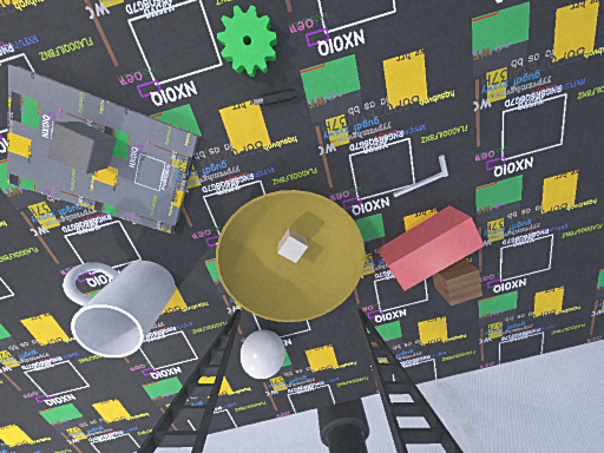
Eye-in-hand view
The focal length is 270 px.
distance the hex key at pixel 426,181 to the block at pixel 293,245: 18.1 cm
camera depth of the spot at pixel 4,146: 29.5 cm
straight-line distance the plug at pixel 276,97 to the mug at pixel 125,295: 26.5 cm
